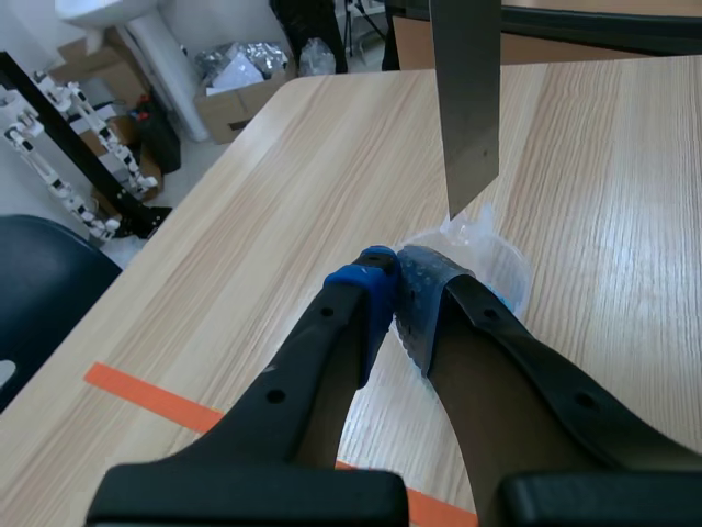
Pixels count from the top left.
Which of the surface at 487,406 or the spot at 466,99 is the shorter distance from the camera? -> the surface at 487,406
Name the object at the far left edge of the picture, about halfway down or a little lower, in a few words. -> A dark blue chair
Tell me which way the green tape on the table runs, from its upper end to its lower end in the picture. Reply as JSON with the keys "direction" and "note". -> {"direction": "from left down to the right", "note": "the tape is orange, not green"}
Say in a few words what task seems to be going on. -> Gripping a clear plastic item
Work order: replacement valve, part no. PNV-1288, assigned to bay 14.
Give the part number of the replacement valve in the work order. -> The replacement valve's part number is PNV-1288.
